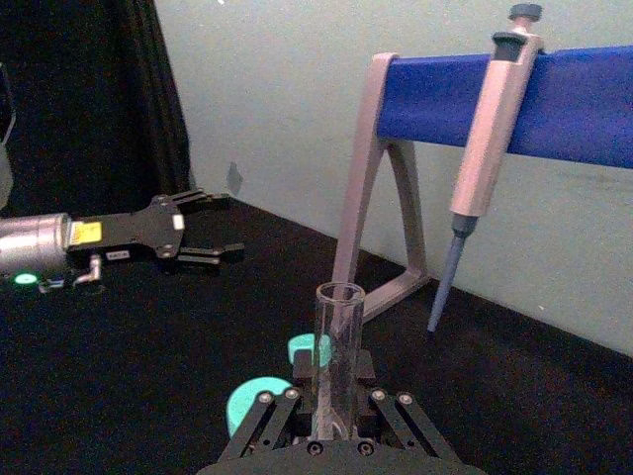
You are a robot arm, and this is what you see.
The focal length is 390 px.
<question>Depth check: which is nearer the camera, the point at [79, 165] or the point at [385, 199]?</question>
<answer>The point at [385, 199]</answer>
<question>What's the straight distance from the point at [536, 115] over to the point at [305, 38]? Round it. Say it as you would aloud.</question>
<answer>Sixteen inches</answer>
<question>Which is nearer in depth, the point at [309, 261] or the point at [536, 115]?</question>
<answer>The point at [536, 115]</answer>
<question>In terms of depth, which comes first from the camera: the point at [37, 142] or the point at [328, 65]?</question>
<answer>The point at [328, 65]</answer>
<question>Could you estimate how far the point at [305, 38] is from the camera? Round it. Say it as you would aloud.</question>
<answer>Twenty-two inches</answer>
<question>Next, the distance between the point at [37, 142] and the point at [328, 65]. Round it. Say it as you would aloud.</question>
<answer>Twenty-six inches</answer>
